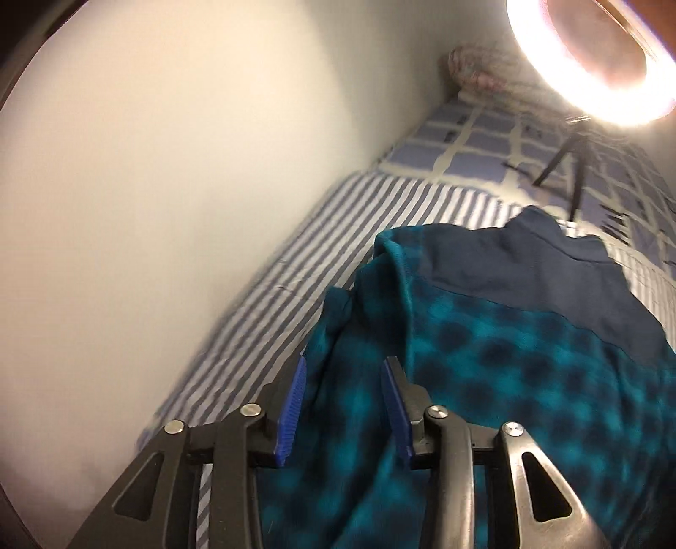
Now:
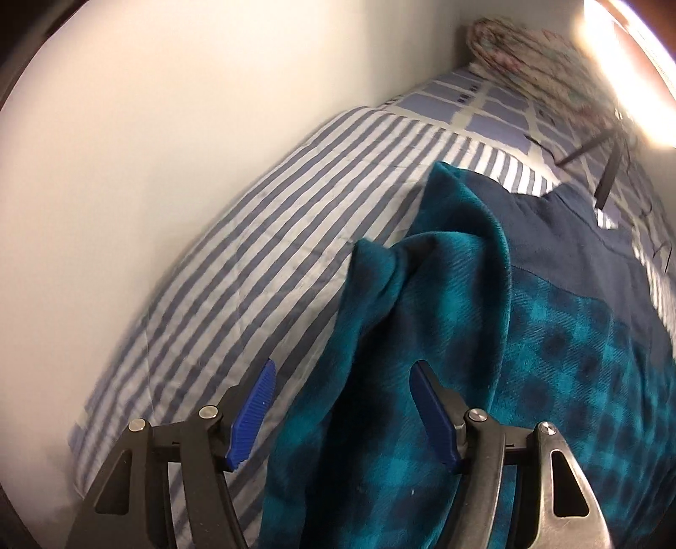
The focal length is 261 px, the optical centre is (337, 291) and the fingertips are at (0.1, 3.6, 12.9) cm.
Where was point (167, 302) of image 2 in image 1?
[223, 338]
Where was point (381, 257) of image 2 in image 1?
[340, 296]
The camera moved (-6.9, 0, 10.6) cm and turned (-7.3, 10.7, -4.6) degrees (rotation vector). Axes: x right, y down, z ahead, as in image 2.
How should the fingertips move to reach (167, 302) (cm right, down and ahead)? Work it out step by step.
In image 1: (223, 338)
Lens distortion: too large to triangulate
Estimated depth ~ 21.3 cm
Right of the camera ~ -16.4 cm
Down from the camera ~ 1.1 cm
From the fingertips = (right, down, depth) - fingertips = (-16.4, 1.1, 21.3) - (0.1, 3.6, 12.9) = (-16.5, -2.5, 8.4) cm
Would closing now pinch that exact spot? no
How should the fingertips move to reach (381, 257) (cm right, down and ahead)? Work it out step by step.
In image 1: (340, 296)
Lens distortion: small
Without the rotation = (340, 296) rotated by (7.3, -10.7, 4.6) degrees = (292, 261)
Disparity in x = 292 - 381 = -89 px
Pixels from centre = 292 - 337 = -45 px
Depth = (focal length * move right - pixels from centre * move ahead) / disparity = (261 * (-6.9) - (-45) * 10.6) / (-89) = (-1800.9 - (-477)) / (-89) = -1323.9 / (-89) = 14.9 cm
Right of the camera = (x - centre x) * depth / focal length = (381 - 337) * 14.9 / 261 = 2.5 cm
Down from the camera = (y - centre y) * depth / focal length = (257 - 291) * 14.9 / 261 = -1.9 cm
From the fingertips = (right, down, depth) - fingertips = (2.5, -1.9, 14.9) - (0.1, 3.6, 12.9) = (2.4, -5.5, 2.0) cm
Would closing now pinch that exact spot? no
